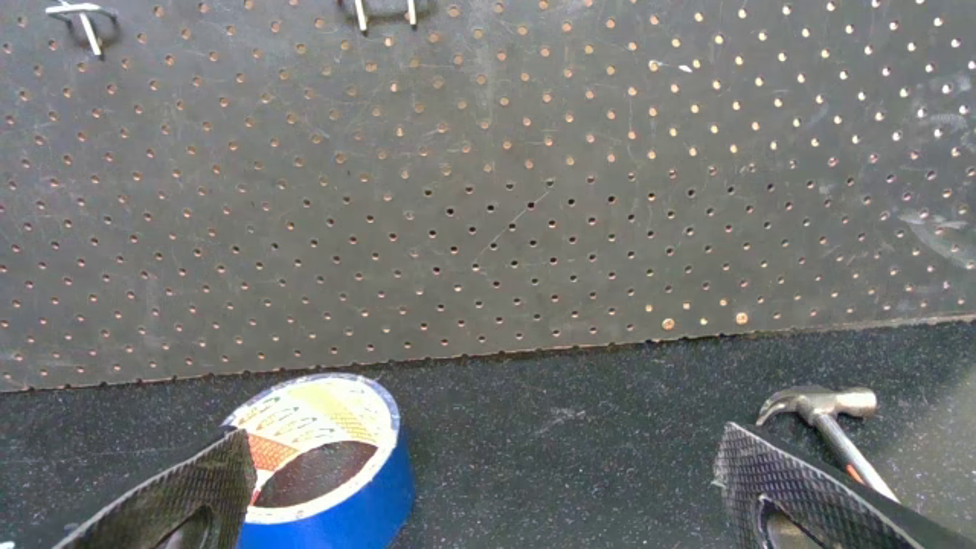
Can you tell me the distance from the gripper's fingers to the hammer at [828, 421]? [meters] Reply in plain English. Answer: About 0.256 meters straight-line.
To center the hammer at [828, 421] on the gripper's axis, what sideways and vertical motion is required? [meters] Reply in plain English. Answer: In the end effector's frame, pointing the fingers straight at the hammer at [828, 421] calls for a shift of 0.184 meters right and 0.122 meters down.
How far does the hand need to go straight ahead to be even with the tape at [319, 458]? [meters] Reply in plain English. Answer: Around 0.129 meters to go.
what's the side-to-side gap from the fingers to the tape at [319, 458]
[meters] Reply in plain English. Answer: 0.098 meters left to line up with the tape at [319, 458].
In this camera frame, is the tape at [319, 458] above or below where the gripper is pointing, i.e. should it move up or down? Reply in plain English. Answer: I'd say down.
